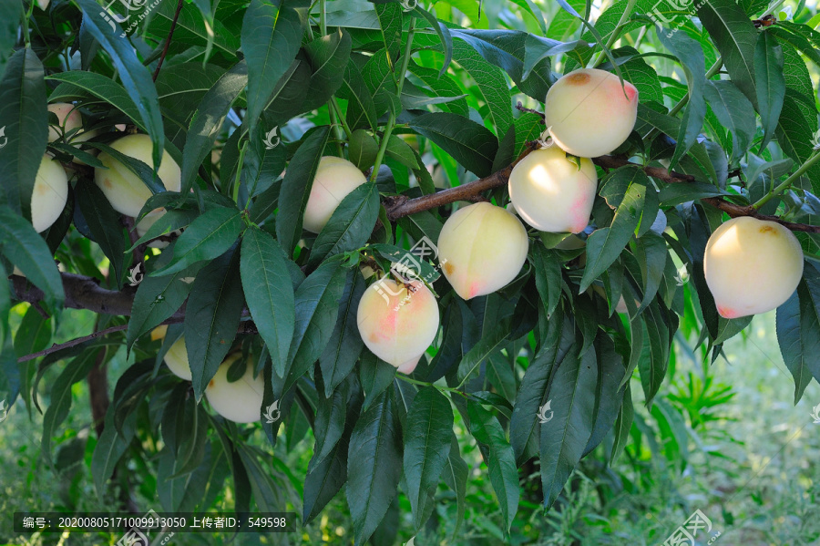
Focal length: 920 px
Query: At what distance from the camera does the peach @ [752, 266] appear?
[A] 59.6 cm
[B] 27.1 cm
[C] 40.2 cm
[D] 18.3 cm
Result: [A] 59.6 cm
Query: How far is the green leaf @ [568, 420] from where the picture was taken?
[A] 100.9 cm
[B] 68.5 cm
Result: [B] 68.5 cm
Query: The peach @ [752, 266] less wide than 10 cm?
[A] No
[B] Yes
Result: [B] Yes
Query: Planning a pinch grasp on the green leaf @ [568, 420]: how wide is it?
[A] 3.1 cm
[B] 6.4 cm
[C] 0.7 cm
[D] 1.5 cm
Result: [A] 3.1 cm
